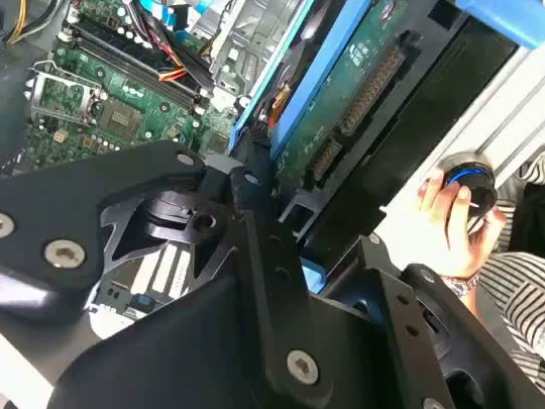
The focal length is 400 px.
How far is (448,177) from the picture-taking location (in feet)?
1.56

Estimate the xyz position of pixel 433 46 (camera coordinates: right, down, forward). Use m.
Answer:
(0.040, -0.040, 0.100)

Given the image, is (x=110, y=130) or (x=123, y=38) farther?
(x=110, y=130)

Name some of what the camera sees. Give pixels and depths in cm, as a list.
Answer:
- striped sleeve (538, 296): 71.4 cm
- green circuit board (346, 119): 11.4 cm

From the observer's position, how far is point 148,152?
0.10m

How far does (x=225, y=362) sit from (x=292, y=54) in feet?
0.49

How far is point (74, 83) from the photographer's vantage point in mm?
411

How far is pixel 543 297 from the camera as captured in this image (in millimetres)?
708

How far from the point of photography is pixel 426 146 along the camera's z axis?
0.11m

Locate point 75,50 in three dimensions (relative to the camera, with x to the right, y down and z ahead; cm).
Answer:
(-20.5, -16.0, 40.5)

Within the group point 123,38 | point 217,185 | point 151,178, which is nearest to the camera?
point 151,178

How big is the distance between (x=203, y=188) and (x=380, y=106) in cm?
5.4

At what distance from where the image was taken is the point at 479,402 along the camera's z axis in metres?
0.09

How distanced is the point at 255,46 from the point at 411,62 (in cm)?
19.3

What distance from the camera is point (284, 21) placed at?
267 millimetres

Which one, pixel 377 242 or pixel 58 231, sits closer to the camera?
pixel 58 231

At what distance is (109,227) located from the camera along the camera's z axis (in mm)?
89

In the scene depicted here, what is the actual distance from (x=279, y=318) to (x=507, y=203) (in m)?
0.76
